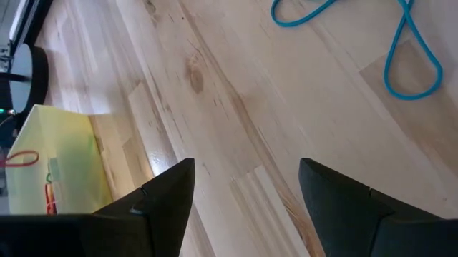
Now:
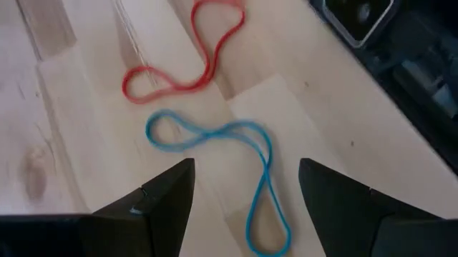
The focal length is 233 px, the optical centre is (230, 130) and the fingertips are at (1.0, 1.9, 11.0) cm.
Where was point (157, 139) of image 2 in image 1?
[282, 19]
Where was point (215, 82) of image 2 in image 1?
out of view
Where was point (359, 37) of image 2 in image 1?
out of view
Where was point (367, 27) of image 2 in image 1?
out of view
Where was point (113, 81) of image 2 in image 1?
out of view
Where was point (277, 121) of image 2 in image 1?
out of view
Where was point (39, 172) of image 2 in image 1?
[197, 72]
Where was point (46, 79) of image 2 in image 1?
[185, 3]
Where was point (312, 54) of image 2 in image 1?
out of view
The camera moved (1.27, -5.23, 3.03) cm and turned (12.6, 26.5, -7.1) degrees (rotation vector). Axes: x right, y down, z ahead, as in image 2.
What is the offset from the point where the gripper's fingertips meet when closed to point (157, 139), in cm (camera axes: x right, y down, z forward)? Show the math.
In image 1: (282, 19)
Lens distortion: small
Without the rotation = (282, 19) rotated by (-12.6, -26.5, 7.1) degrees = (182, 78)
Parallax in y = 78 - 139 = -61 px
Pixels from centre = 78 - 130 = -52 px
Depth = (focal length × move down - pixels from centre × move ahead) / parallax = (233 × (-5.23) - (-52) × 3.03) / (-61) = (-1218.59 - (-157.56)) / (-61) = -1061.03 / (-61) = 17.4 cm
Right of the camera = (x - centre x) × depth / focal length = (157 - 230) × 17.4 / 233 = -5.5 cm
Down from the camera = (y - centre y) × depth / focal length = (139 - 130) × 17.4 / 233 = 0.7 cm
From the fingertips = (right, down, depth) - fingertips = (-5.5, 0.7, 17.4) - (1.0, 1.9, 11.0) = (-6.5, -1.2, 6.4) cm
Between the fingers? no
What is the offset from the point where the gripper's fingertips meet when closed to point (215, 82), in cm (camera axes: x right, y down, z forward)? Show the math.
In image 1: out of view, so can't triangulate
Depth by eye ≈ 17.6 cm
Right of the camera = (x - centre x) × depth / focal length = (215 - 230) × 17.6 / 233 = -1.1 cm
Down from the camera = (y - centre y) × depth / focal length = (82 - 130) × 17.6 / 233 = -3.6 cm
From the fingertips = (right, down, depth) - fingertips = (-1.1, -3.6, 17.6) - (1.0, 1.9, 11.0) = (-2.1, -5.5, 6.6) cm
Between the fingers? no
